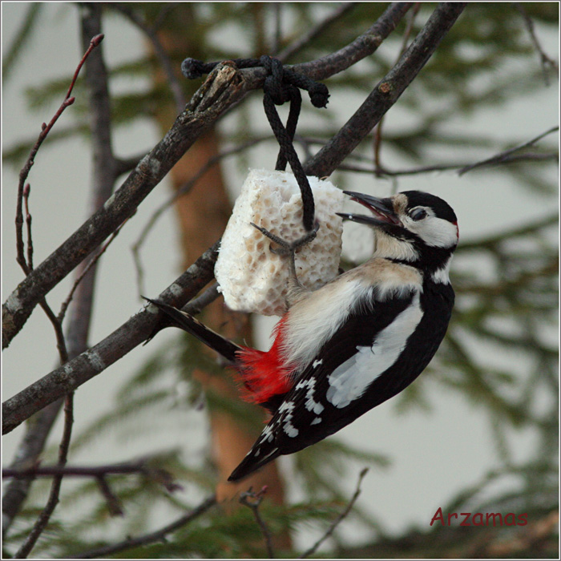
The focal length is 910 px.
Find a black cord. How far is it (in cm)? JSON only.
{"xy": [272, 97], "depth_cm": 45.1}
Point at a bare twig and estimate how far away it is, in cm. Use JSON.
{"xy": [166, 156], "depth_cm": 44.2}
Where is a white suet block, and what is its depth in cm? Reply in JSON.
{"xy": [284, 221], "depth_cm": 47.0}
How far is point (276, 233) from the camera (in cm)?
47.0
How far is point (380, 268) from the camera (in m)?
0.529
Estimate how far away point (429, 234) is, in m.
0.539
